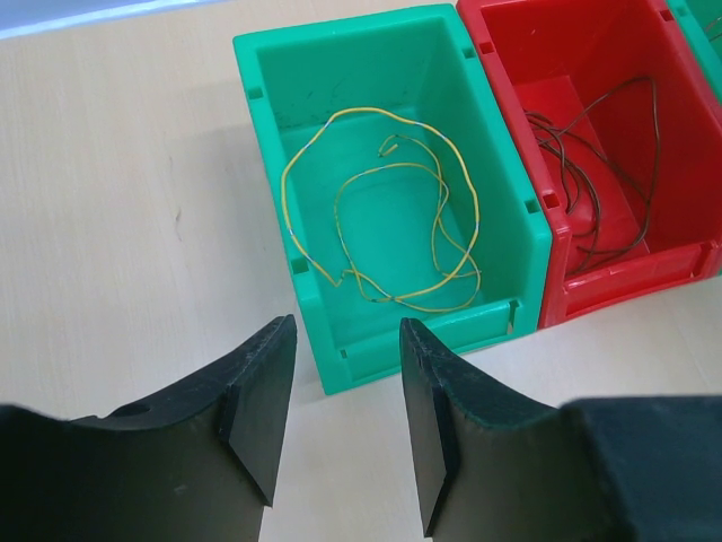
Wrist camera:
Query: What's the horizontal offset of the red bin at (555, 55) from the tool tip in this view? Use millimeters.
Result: About 135 millimeters to the right, I think.
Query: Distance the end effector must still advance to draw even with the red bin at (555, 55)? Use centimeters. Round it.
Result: Still 22 centimeters.
